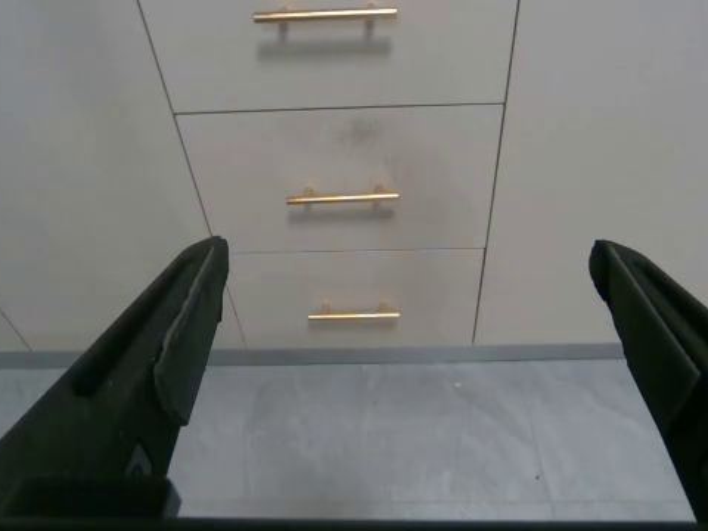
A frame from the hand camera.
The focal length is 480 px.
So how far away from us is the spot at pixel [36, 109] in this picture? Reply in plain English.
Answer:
The spot at pixel [36, 109] has a depth from the camera of 62.2cm.
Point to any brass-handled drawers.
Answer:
[348, 155]
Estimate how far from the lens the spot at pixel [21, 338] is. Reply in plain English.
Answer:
The spot at pixel [21, 338] lies at roughly 95.9cm from the camera.
